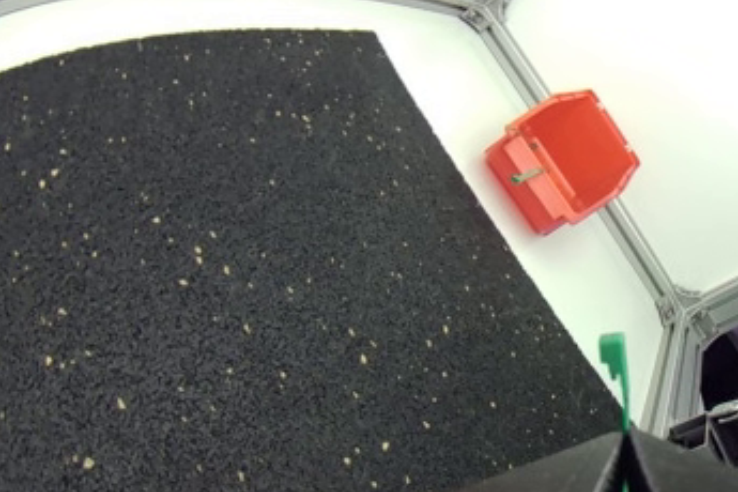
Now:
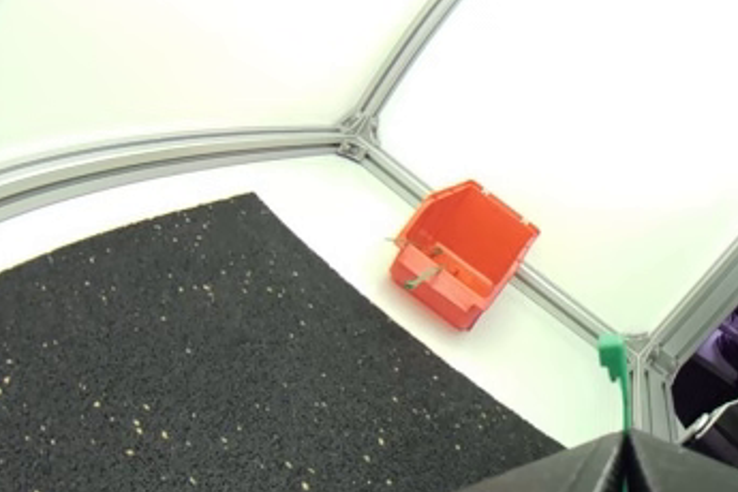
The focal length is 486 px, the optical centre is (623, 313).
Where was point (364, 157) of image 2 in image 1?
[486, 29]
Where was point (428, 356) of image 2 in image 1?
[506, 252]
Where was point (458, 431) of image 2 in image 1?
[517, 337]
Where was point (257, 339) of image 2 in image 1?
[347, 188]
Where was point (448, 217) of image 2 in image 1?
[559, 119]
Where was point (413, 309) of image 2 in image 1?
[500, 199]
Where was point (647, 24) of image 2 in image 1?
out of view
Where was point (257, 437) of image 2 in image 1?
[326, 295]
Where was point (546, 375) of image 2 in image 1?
[600, 303]
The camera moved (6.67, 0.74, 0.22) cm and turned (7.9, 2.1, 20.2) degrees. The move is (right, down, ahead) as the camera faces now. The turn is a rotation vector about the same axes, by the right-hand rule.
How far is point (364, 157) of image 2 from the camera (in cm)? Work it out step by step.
In image 1: (486, 29)
Lens distortion: too large to triangulate
Depth by eye ~ 77.7 cm
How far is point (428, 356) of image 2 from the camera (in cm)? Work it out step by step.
In image 1: (506, 252)
Lens distortion: too large to triangulate
Depth by eye ~ 49.6 cm
